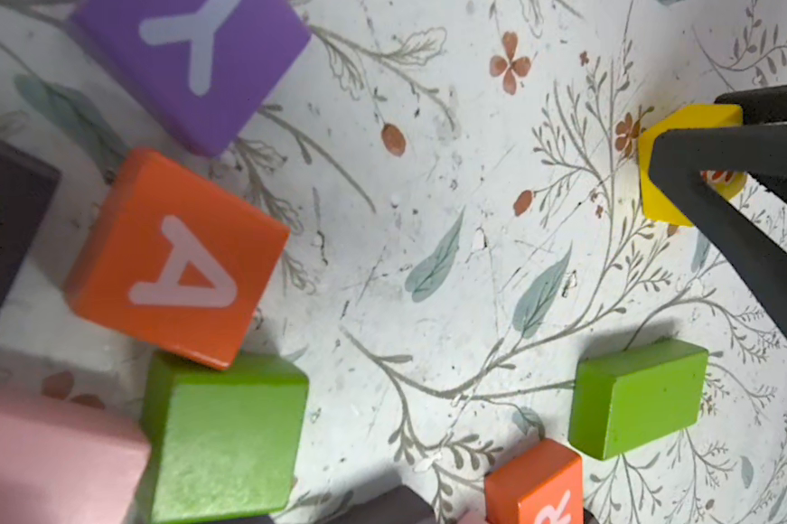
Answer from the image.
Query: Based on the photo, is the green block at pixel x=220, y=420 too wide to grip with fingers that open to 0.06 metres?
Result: No
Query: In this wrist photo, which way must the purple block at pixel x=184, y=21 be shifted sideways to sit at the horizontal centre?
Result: Right
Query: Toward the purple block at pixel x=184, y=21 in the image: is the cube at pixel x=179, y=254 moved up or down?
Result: Up
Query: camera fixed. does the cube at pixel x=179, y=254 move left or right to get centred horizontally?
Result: Right
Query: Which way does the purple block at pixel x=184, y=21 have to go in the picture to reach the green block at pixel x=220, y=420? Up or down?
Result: Down
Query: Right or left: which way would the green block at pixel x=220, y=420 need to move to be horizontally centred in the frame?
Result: Right
